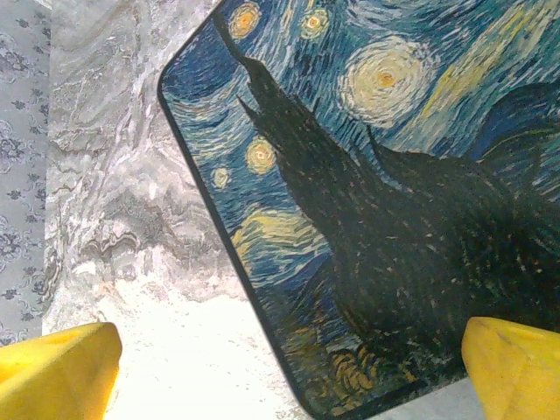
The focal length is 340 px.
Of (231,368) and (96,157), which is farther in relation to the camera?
(96,157)

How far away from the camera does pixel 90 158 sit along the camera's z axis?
1.175ft

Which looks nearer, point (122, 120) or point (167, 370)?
point (167, 370)

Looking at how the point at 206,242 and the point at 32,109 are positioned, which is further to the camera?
the point at 32,109

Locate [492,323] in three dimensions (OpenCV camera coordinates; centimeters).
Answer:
(5.3, 2.8, 8.4)

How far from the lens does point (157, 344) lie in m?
0.274

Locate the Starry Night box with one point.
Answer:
[394, 192]

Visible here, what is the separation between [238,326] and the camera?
0.777 ft

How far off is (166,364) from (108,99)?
0.267 m

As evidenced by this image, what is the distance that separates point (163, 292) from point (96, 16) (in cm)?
33.0

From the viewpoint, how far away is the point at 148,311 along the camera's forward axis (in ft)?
0.933

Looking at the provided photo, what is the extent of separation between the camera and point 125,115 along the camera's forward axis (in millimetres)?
336

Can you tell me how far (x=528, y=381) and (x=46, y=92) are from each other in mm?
568

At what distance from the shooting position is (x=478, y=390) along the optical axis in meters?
0.089

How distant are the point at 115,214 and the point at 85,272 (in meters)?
0.068

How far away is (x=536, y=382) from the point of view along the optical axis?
0.068 m

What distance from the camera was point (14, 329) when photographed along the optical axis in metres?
0.377

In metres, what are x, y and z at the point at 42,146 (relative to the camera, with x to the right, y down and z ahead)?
(-0.306, -0.082, 0.441)
